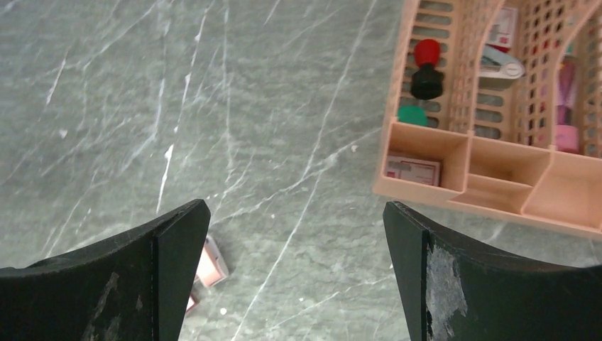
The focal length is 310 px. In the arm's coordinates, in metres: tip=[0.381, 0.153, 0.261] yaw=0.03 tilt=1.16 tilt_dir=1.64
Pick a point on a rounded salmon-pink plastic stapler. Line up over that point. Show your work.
Rounded salmon-pink plastic stapler: at (211, 273)
Where the gripper would land: (321, 240)
Error right in the picture ≈ -0.127 m
Error up in the picture ≈ -0.039 m
Picture right, in the arm's axes = (cos(yaw), sin(yaw)) = (cos(0.03), sin(0.03)) = (1.000, 0.030)
Picture up, in the arm's axes = (-sin(yaw), cos(yaw)) = (-0.030, 1.000)
Move = error right · picture right + error up · picture up = -0.127 · (1.000, 0.030) + (-0.039) · (-0.030, 1.000) = (-0.126, -0.043) m
New position = tip + move = (0.381, 0.153) + (-0.126, -0.043) = (0.255, 0.110) m
Distance to move = √((-0.126)² + (-0.043)²) = 0.133 m
Lined up before moving (within 0.02 m)? 0.133 ≥ 0.02, so no
